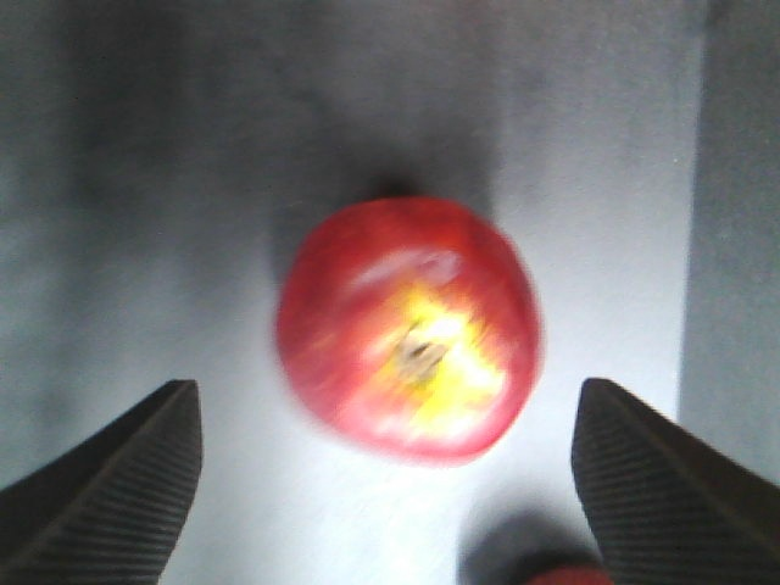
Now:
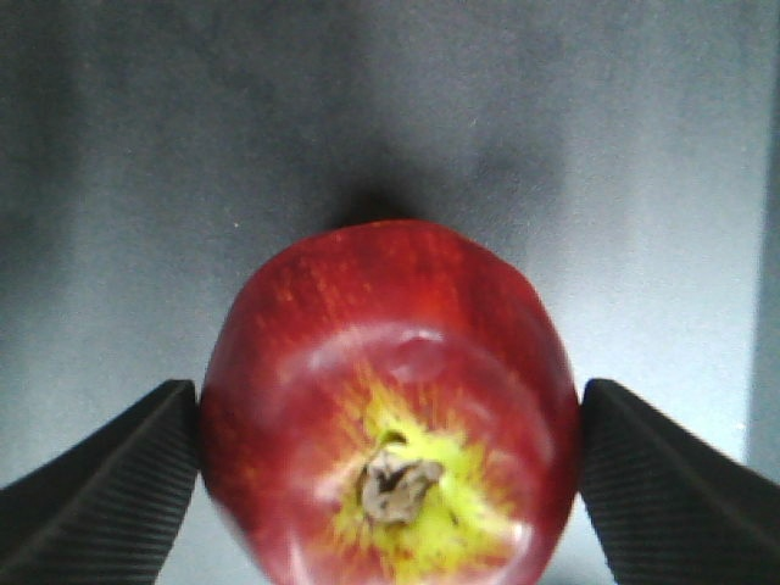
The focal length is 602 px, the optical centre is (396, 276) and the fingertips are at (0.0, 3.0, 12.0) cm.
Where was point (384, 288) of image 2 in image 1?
[416, 230]
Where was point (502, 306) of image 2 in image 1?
[492, 249]
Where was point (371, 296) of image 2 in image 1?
[407, 234]
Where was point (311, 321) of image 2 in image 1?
[366, 249]
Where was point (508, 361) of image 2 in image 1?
[496, 276]
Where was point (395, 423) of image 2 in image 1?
[421, 312]
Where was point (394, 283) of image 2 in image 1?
[422, 227]
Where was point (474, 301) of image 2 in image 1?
[473, 241]
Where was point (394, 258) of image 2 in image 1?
[422, 214]
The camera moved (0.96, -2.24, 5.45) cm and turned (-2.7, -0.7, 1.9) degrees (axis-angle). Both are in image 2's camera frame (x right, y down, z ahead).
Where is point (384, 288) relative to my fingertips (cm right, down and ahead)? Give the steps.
Match in image 1: (416, 230)
Lens distortion: small
Corrected for the turn = (416, 230) rotated by (2.7, 0.7, -1.9) degrees = (421, 201)
Parallax in y = 201 - 288 = -87 px
Pixels from centre = 201 - 276 = -75 px
Depth = (focal length × move down - pixels from centre × move ahead) / parallax = (602 × (-2.24) - (-75) × 5.45) / (-87) = (-1348.48 - (-408.75)) / (-87) = -939.73 / (-87) = 10.8 cm
Right of the camera = (x - centre x) × depth / focal length = (384 - 396) × 10.8 / 602 = -0.2 cm
Down from the camera = (y - centre y) × depth / focal length = (288 - 276) × 10.8 / 602 = 0.2 cm
From the fingertips = (right, down, depth) - fingertips = (-0.2, 0.2, 10.8) - (0.0, 3.0, 12.0) = (-0.2, -2.8, -1.2) cm
Between the fingers? no
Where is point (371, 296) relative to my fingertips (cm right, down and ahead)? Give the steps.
Match in image 1: (407, 234)
Lens distortion: small
Corrected for the turn = (407, 234) rotated by (2.7, 0.7, -1.9) degrees = (413, 205)
Parallax in y = 205 - 296 = -91 px
Pixels from centre = 205 - 276 = -71 px
Depth = (focal length × move down - pixels from centre × move ahead) / parallax = (602 × (-2.24) - (-71) × 5.45) / (-91) = (-1348.48 - (-386.95)) / (-91) = -961.53 / (-91) = 10.6 cm
Right of the camera = (x - centre x) × depth / focal length = (371 - 396) × 10.6 / 602 = -0.4 cm
Down from the camera = (y - centre y) × depth / focal length = (296 - 276) × 10.6 / 602 = 0.4 cm
From the fingertips = (right, down, depth) - fingertips = (-0.4, 0.4, 10.6) - (0.0, 3.0, 12.0) = (-0.4, -2.6, -1.4) cm
Between the fingers? no
